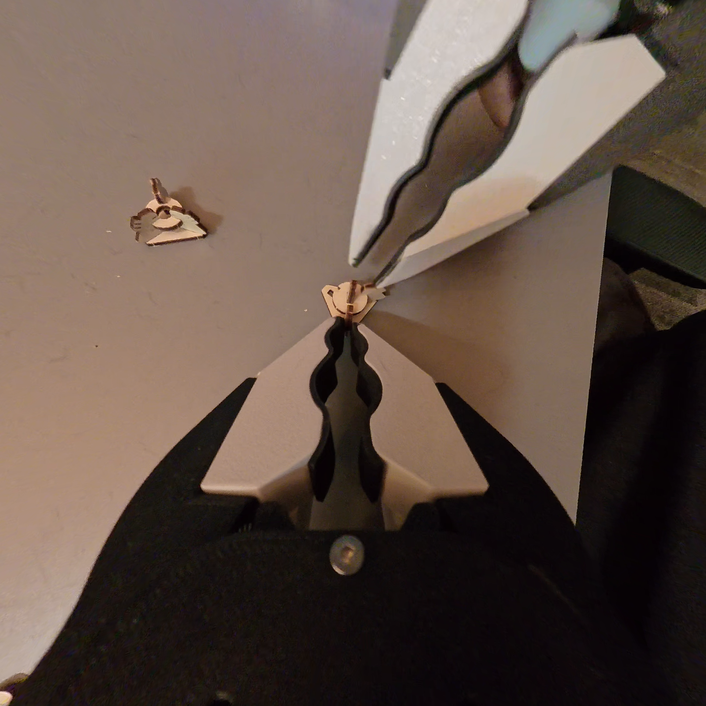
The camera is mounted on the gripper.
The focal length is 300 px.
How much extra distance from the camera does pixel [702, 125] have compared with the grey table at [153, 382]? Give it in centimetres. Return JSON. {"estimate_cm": 134.3}
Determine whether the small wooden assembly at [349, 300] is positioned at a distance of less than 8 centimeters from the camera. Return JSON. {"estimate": false}
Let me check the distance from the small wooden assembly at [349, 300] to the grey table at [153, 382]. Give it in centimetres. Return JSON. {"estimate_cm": 9.9}
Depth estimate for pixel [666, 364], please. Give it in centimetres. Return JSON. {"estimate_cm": 19.0}
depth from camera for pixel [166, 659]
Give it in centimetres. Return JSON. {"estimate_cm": 4.0}
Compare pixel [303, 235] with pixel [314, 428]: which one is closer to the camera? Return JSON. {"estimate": "pixel [314, 428]"}
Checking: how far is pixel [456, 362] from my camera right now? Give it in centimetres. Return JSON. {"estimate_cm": 16.4}
